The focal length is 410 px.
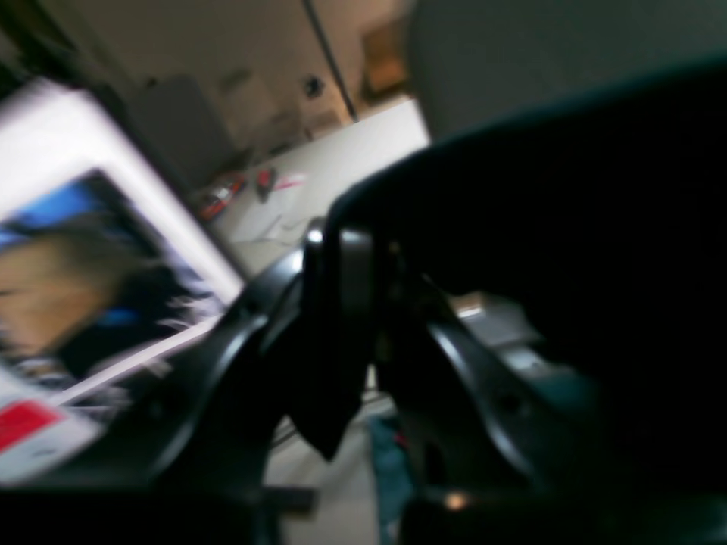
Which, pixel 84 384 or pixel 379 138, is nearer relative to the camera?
pixel 84 384

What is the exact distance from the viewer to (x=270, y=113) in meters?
2.263

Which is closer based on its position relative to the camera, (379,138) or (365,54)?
(379,138)

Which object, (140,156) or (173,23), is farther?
(173,23)

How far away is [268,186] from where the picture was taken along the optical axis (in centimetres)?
108.7

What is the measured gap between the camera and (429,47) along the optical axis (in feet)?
1.149

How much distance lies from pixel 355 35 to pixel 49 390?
2.113m

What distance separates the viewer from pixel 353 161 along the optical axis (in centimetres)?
101.1

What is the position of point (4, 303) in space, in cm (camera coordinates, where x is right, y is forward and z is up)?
(-38.2, 42.0, -3.3)

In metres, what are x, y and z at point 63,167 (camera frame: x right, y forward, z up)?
(-0.263, 0.349, 0.092)

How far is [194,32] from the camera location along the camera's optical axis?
2010 millimetres

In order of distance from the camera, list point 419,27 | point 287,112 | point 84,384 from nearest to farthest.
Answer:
1. point 419,27
2. point 84,384
3. point 287,112

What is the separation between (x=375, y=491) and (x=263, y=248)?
56.1 centimetres

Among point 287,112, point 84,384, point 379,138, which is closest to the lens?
point 84,384

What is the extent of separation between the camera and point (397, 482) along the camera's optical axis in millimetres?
526

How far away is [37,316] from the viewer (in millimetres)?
435

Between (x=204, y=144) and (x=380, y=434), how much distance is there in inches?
58.31

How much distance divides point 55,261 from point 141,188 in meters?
0.128

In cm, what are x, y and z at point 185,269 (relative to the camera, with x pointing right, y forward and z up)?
(-18.6, 42.4, 0.3)

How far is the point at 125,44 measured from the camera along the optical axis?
197.4 centimetres

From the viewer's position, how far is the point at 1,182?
0.348 metres

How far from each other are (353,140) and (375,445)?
0.791 metres

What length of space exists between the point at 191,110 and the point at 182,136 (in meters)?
0.125
